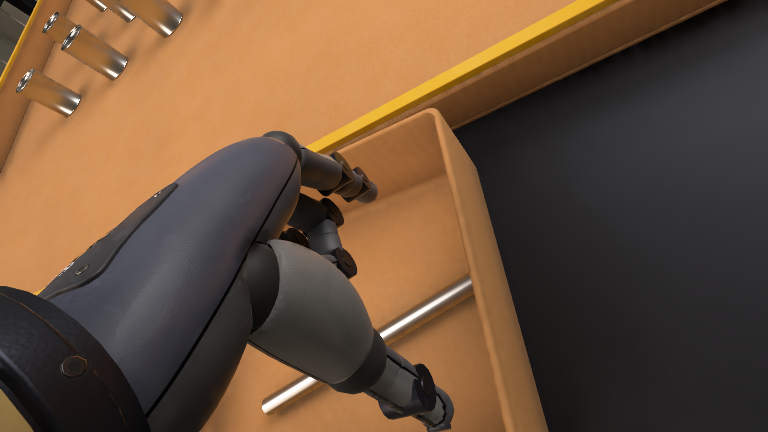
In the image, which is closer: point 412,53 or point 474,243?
point 474,243

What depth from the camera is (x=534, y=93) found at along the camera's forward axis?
356 mm

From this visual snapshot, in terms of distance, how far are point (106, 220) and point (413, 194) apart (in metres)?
0.598

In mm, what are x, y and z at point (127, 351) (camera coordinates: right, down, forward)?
(-43, 23, 66)

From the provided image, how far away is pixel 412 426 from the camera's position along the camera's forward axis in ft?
0.946

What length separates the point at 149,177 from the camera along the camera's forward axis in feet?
2.161

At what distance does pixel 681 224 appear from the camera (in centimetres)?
26.3

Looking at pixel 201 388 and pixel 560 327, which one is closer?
pixel 201 388

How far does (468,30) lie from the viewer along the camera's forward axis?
1.376 feet

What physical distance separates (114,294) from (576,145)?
0.329 meters

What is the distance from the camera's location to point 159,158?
26.23 inches

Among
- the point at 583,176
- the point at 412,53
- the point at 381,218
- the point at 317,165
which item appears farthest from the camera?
the point at 412,53

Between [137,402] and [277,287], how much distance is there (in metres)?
0.038

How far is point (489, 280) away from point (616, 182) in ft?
0.454

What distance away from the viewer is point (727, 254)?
0.803 ft

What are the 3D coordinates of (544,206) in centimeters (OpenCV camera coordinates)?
(12.8, -0.8, 31.3)

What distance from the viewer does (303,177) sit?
0.497 ft

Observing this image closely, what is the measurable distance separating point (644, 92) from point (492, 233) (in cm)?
16.3

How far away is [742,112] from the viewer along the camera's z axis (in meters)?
0.269

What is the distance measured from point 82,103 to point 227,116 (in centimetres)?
65.8

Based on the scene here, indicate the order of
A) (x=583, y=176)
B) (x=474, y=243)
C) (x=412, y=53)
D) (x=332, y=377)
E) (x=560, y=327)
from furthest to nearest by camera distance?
1. (x=412, y=53)
2. (x=583, y=176)
3. (x=560, y=327)
4. (x=474, y=243)
5. (x=332, y=377)

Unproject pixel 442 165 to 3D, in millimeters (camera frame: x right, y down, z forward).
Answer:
(51, -44, 341)

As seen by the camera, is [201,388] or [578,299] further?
[578,299]
